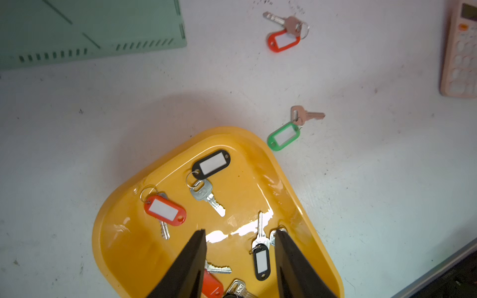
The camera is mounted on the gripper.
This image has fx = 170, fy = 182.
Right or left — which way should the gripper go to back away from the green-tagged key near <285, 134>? Left
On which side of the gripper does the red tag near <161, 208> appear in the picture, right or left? Left
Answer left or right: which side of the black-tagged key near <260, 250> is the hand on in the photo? Left
